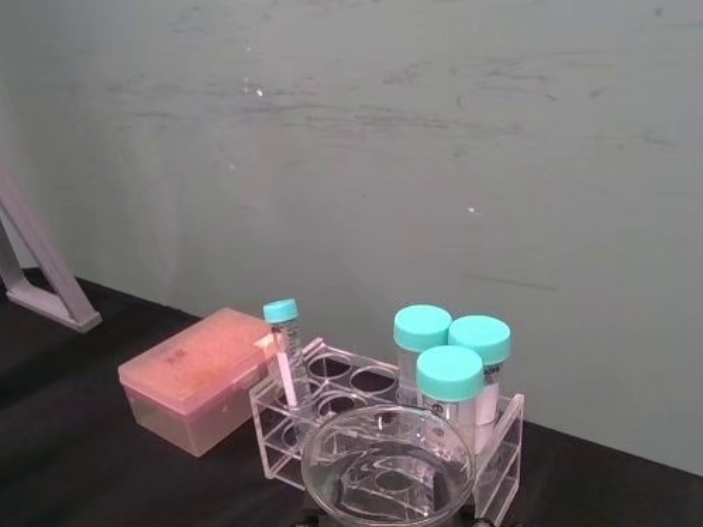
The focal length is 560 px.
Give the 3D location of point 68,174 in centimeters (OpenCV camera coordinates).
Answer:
(-60.1, -19.0, 117.6)

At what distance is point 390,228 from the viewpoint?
763 mm

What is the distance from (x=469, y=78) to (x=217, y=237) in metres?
0.534

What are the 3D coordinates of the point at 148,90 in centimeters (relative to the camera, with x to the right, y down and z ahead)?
(-33.9, -28.8, 93.4)

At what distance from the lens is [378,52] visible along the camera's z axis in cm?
67.7

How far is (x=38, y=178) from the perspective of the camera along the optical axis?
4.118 feet

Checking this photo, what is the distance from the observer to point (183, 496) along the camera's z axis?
14.71 inches

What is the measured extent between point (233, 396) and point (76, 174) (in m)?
0.929

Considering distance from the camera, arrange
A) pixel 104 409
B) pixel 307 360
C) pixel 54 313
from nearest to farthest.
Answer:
pixel 307 360
pixel 104 409
pixel 54 313

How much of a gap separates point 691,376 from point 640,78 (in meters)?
0.329

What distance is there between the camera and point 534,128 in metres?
0.608

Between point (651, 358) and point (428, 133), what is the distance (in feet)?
1.207

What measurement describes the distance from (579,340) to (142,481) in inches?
20.23

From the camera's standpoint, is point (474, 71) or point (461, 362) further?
point (474, 71)

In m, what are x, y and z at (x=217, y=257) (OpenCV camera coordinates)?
(-0.241, -0.011, 1.000)

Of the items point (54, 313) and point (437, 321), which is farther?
point (54, 313)

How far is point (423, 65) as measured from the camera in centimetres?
65.1

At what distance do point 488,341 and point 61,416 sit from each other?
0.374 metres

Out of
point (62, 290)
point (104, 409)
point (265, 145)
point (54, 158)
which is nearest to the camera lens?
point (104, 409)

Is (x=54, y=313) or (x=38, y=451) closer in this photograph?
(x=38, y=451)

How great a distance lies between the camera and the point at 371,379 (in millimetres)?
486

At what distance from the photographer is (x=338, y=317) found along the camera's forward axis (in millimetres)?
885

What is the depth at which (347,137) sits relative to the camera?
74.7 cm
